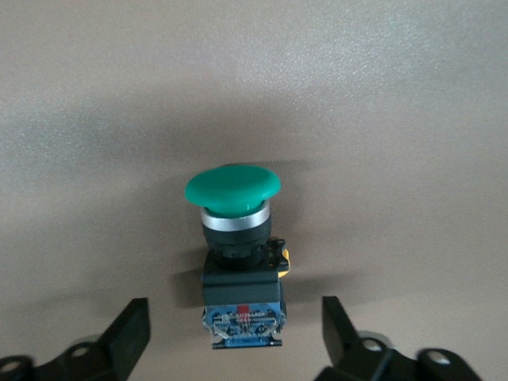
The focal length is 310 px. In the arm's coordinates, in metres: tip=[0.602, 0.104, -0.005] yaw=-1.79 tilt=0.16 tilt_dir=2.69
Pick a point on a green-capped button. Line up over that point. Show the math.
Green-capped button: at (232, 190)
Spot straight below the gripper: (235, 303)
Offset right in the image ≈ 0.003 m
Offset up in the image ≈ 0.069 m
Image right, in the arm's axes = (cos(yaw), sin(yaw)) = (cos(-1.79), sin(-1.79)) = (-0.217, -0.976)
Image up, in the arm's axes = (-sin(yaw), cos(yaw)) = (0.976, -0.217)
Move = offset right × image right + offset up × image up = 0.003 × (-0.217, -0.976) + 0.069 × (0.976, -0.217) = (0.067, -0.018) m
Goal = tip + move = (0.602, 0.104) + (0.067, -0.018) = (0.669, 0.086) m
Distance to move = √(0.067² + (-0.018)²) = 0.069 m
Lined up to begin with (within 0.02 m)? 0.069 ≥ 0.02, so no
